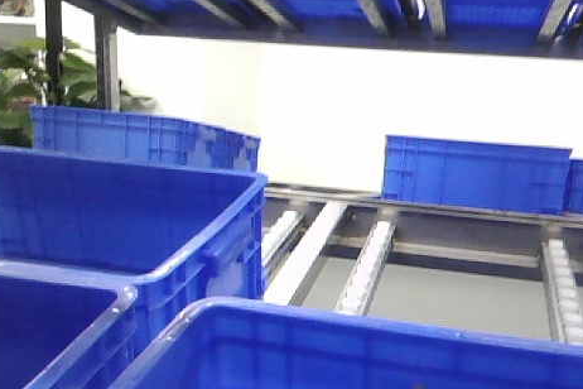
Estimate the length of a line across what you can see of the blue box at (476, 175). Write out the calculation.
True size ≈ 41.4 cm
Edge pixels: (385, 168), (564, 182)
Apparent size = sqrt((564 - 385)^2 + (182 - 168)^2) = 180 px
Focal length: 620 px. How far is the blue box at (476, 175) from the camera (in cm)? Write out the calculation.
Distance = focal length * true size / apparent size = 620 * 41.4 / 180 = 142.6 cm
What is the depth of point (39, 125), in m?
1.670
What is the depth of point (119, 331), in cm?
48.7
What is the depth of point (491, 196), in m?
1.471
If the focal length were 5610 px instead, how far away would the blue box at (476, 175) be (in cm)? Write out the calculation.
Distance = focal length * true size / apparent size = 5610 * 41.4 / 180 = 1290.3 cm
